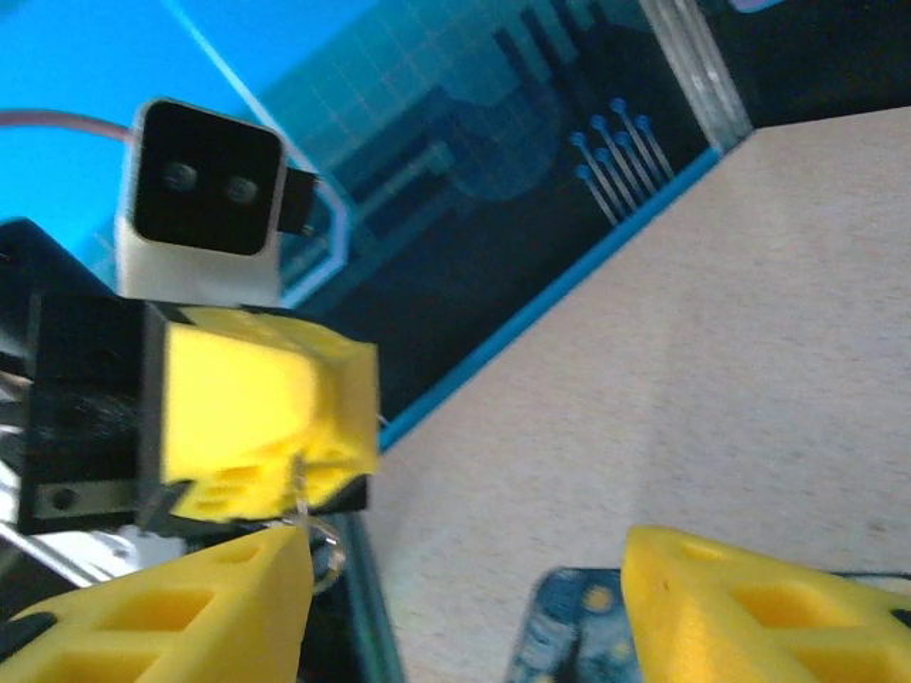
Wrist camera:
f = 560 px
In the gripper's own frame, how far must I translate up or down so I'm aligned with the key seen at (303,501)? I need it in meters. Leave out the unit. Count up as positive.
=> -0.023
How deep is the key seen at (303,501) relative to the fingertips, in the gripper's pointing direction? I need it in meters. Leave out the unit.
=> 0.039
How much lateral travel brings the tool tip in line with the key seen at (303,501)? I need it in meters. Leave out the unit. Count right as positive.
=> -0.040
